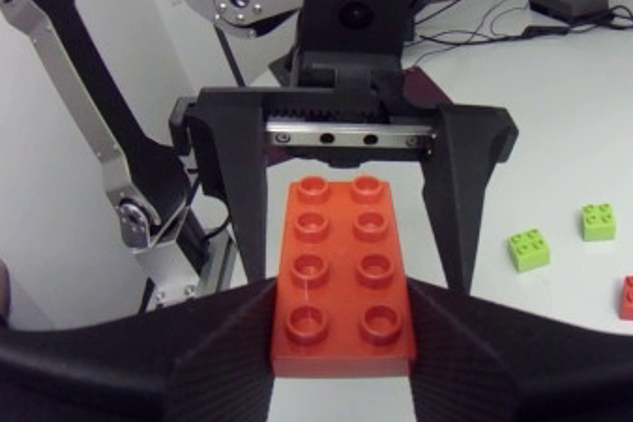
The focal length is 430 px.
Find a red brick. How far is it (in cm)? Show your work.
Location: (341, 272)
Endpoints: (278, 276), (405, 276)
Apparent size = 405 - 278 = 127 px
Physical size ≈ 3.1 cm
Distance = focal length * physical size / apparent size = 430 * 3.1 / 127 = 10.5 cm
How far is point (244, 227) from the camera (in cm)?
15.0
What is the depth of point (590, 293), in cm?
30.9
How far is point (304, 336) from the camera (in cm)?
8.4
